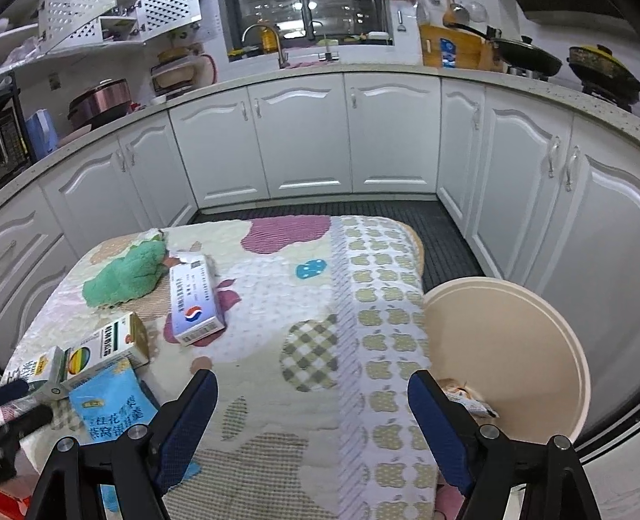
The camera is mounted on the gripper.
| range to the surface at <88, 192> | 73.3 cm |
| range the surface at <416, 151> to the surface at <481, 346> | 119.8 cm |
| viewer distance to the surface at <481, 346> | 39.1 cm |
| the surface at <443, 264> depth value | 105.5 cm |
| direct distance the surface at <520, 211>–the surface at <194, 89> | 198.9 cm |
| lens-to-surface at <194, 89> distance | 155.4 cm |
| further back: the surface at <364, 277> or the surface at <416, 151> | The surface at <416, 151> |
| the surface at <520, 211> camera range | 65.9 cm |
